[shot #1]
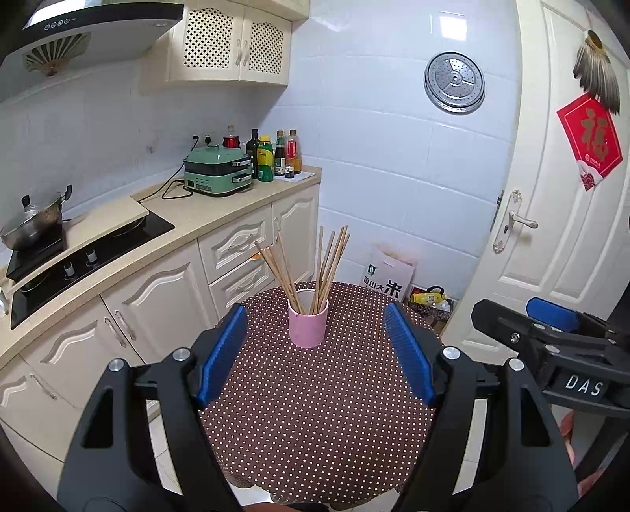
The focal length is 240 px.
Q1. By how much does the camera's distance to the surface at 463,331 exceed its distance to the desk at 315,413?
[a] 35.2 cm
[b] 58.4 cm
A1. [b]

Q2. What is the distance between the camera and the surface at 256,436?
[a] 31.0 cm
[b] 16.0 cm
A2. [a]

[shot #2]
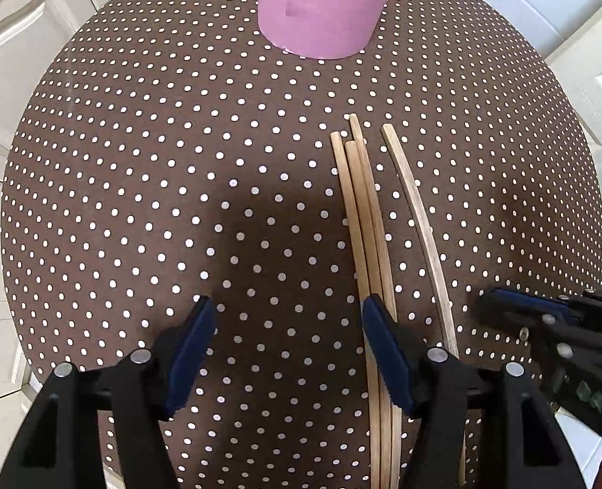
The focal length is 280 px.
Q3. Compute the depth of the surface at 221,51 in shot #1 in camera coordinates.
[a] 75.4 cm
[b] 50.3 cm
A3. [a]

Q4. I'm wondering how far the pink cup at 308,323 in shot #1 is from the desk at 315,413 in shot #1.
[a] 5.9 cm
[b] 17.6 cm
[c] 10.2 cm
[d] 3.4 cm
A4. [b]

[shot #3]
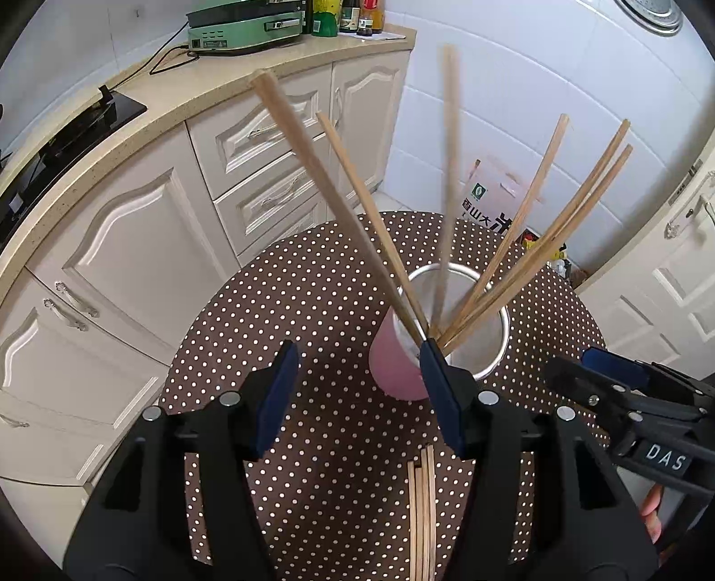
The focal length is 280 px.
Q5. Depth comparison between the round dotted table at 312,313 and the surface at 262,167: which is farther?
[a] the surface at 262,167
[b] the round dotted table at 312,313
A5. [a]

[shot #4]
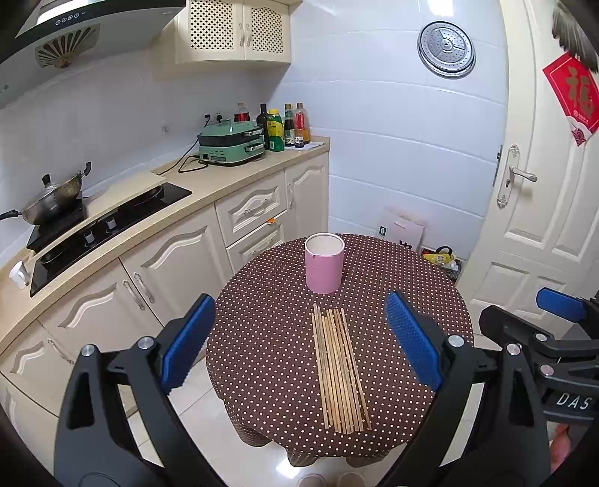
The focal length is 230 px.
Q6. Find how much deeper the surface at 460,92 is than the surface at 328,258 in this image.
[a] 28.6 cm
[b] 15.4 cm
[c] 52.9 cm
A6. [a]

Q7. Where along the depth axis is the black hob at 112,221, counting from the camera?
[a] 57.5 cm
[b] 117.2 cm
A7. [a]

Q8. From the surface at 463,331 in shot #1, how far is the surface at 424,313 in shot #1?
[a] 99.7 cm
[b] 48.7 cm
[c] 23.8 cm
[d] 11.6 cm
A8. [c]

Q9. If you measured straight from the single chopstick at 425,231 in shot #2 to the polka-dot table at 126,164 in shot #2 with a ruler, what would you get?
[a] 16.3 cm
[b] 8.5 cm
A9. [a]

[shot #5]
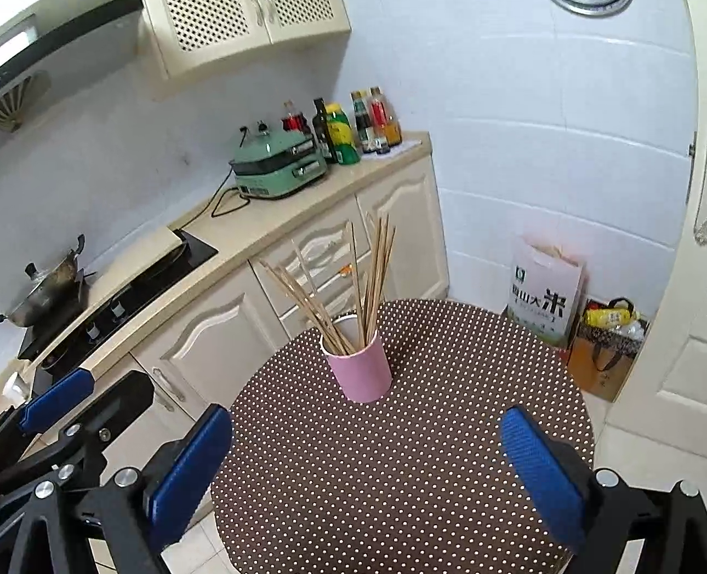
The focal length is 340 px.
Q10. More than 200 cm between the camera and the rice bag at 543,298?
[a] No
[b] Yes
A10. [a]

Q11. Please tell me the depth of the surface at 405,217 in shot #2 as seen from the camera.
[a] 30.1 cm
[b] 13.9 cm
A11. [b]

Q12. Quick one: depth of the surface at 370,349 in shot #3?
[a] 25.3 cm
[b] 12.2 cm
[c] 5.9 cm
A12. [a]

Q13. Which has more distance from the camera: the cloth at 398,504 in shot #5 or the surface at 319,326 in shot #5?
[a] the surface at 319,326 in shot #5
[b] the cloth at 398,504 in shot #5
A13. [a]

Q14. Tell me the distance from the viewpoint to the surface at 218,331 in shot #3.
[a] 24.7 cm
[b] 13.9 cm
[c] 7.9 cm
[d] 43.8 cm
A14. [a]

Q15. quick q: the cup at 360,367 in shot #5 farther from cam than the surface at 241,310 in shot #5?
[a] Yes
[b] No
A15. [b]

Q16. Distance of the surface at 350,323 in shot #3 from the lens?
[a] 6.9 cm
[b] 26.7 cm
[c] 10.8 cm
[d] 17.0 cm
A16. [b]

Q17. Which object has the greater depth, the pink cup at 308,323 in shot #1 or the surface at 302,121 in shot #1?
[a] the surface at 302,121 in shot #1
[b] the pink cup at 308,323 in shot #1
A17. [a]

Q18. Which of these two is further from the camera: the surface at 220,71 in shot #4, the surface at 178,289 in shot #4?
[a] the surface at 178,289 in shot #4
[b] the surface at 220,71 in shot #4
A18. [b]

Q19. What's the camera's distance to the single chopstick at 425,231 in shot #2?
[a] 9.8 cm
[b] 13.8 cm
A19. [b]

